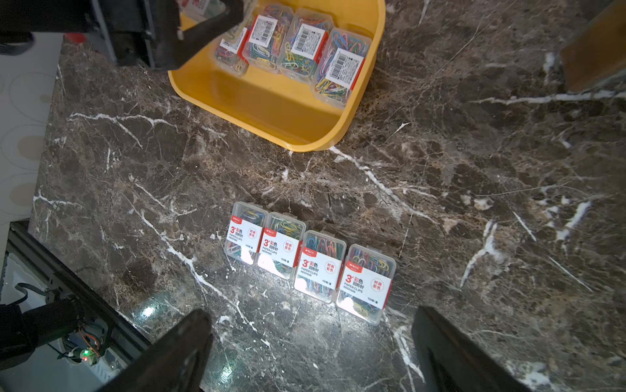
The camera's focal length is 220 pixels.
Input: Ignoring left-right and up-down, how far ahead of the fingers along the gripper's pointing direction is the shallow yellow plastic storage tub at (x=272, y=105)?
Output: Roughly 25.1 cm.
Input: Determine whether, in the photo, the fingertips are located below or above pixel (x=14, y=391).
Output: Above.
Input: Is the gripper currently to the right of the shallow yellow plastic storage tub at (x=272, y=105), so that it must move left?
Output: Yes
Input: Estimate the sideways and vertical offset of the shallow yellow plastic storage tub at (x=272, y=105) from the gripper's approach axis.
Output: Left: 5.6 cm and up: 5.7 cm.
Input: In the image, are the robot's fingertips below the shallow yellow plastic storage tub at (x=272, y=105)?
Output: Yes.
